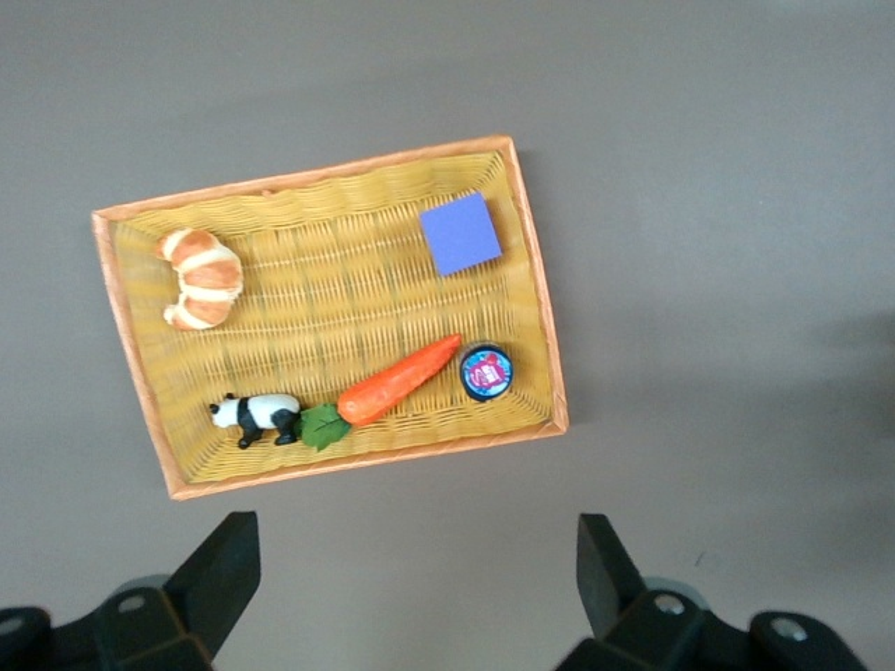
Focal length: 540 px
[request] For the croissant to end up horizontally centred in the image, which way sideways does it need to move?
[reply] right
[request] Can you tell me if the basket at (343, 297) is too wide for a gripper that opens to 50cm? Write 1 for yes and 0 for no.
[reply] 0
